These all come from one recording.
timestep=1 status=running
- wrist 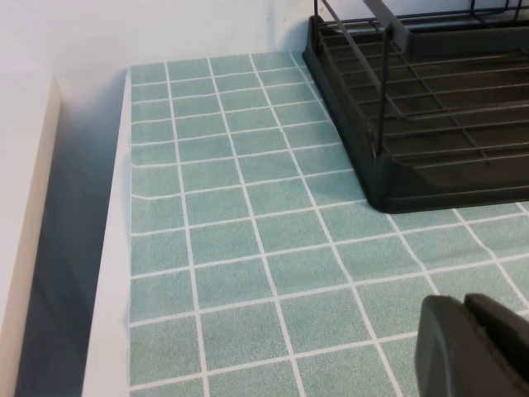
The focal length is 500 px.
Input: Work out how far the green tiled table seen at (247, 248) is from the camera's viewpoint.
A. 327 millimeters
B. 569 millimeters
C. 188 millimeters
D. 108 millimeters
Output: A
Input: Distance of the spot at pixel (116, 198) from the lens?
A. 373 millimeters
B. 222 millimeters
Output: A
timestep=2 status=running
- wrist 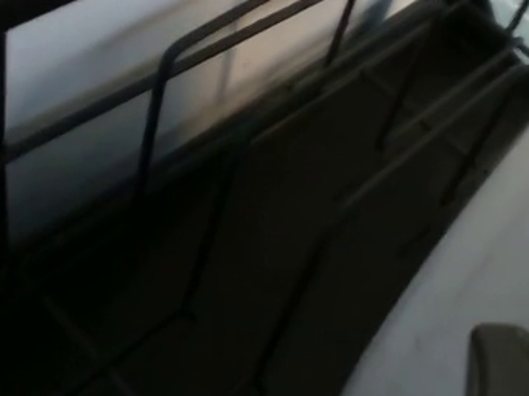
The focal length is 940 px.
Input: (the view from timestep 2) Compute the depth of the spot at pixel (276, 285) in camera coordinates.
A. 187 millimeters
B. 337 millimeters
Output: B
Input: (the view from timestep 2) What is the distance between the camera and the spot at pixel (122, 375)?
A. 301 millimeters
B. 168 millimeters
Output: A
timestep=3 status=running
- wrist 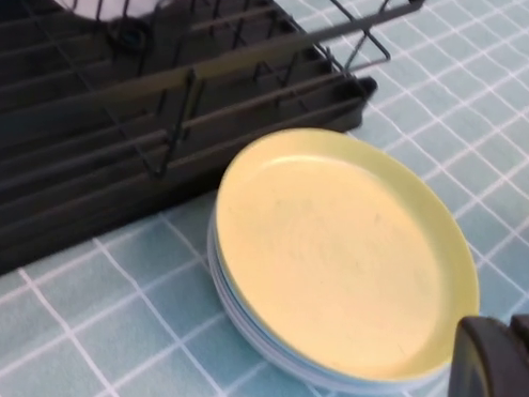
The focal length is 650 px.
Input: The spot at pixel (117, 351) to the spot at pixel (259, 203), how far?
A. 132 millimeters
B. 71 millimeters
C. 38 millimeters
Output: A
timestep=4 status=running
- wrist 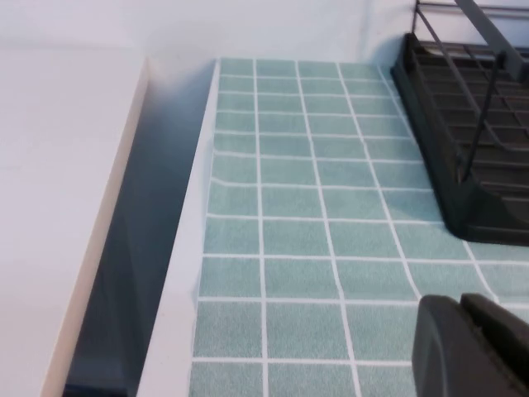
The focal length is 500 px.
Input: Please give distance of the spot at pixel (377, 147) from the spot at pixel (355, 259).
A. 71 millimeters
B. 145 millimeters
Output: B
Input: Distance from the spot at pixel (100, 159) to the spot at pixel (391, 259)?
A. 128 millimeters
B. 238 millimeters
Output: B
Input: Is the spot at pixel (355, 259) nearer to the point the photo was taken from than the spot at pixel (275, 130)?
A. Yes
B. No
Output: A
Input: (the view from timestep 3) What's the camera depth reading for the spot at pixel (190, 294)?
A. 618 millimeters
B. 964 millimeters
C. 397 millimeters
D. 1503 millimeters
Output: C
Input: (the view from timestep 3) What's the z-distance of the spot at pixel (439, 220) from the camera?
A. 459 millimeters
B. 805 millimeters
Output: A
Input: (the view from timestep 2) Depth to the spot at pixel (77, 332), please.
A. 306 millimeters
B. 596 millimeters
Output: A
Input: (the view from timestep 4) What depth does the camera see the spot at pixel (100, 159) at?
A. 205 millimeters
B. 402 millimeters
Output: B
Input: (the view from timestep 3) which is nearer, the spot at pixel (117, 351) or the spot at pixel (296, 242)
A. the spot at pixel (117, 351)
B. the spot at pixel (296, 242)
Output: A
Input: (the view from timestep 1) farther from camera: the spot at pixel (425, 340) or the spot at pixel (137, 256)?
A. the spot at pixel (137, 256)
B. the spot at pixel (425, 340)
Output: A
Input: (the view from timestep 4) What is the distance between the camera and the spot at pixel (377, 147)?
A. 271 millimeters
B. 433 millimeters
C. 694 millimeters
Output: B
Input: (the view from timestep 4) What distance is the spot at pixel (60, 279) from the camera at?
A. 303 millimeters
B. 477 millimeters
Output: A
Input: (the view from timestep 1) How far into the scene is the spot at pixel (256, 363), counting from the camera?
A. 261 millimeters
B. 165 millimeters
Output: A
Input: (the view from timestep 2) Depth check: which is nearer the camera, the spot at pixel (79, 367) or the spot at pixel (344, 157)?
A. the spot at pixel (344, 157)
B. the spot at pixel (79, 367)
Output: B
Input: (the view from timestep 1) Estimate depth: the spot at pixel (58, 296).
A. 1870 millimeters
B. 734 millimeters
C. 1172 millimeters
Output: B
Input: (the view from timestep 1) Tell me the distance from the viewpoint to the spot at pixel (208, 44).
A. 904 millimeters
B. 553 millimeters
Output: B
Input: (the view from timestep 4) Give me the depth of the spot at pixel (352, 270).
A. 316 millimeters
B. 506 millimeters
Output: A
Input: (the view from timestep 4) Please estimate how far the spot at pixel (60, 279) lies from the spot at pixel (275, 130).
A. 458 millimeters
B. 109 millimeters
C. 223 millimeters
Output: C
